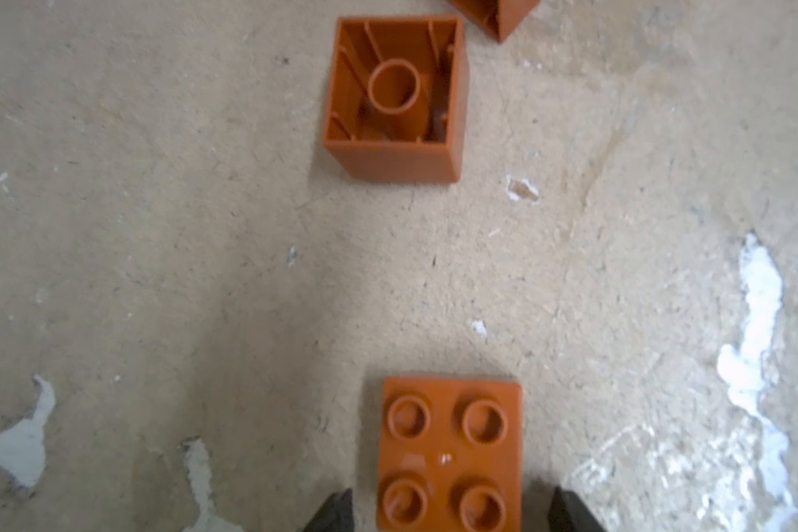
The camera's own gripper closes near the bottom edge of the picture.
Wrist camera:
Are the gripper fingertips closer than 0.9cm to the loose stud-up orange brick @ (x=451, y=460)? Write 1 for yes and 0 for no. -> 0
